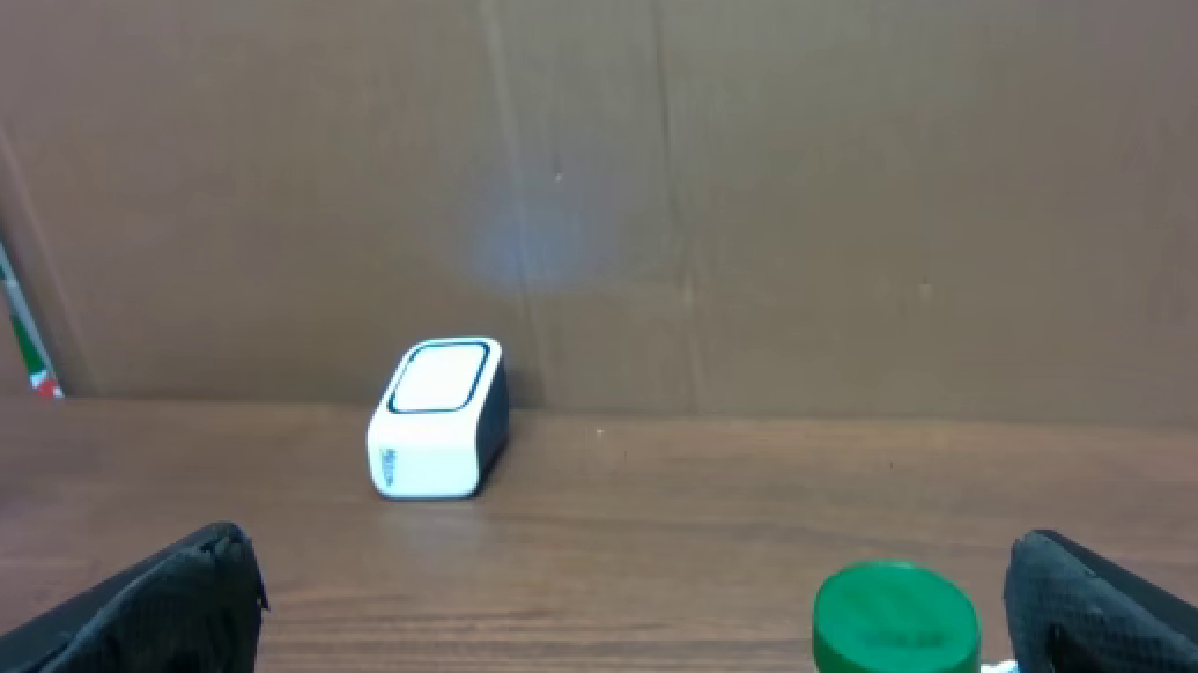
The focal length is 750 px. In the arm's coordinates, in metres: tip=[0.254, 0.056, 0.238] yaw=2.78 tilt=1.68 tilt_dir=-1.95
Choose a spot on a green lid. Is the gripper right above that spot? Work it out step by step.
Green lid: at (896, 630)
Spot straight below the gripper: below the picture
Gap right in the picture ≈ 0.079 m
Gap up in the picture ≈ 0.159 m
Picture right, in the arm's axes = (cos(yaw), sin(yaw)) = (cos(2.78), sin(2.78)) = (-0.935, 0.354)
Picture up, in the arm's axes = (-sin(yaw), cos(yaw)) = (-0.354, -0.935)
Move = gap right * picture right + gap up * picture up = 0.079 * (-0.935, 0.354) + 0.159 * (-0.354, -0.935) = (-0.130, -0.121) m
Target = tip + move = (0.254, 0.056) + (-0.130, -0.121) = (0.124, -0.065) m
Length of the move = sqrt((-0.130)^2 + (-0.121)^2) = 0.178 m
Lined up (within 0.02 m)? 0.178 >= 0.02, so no
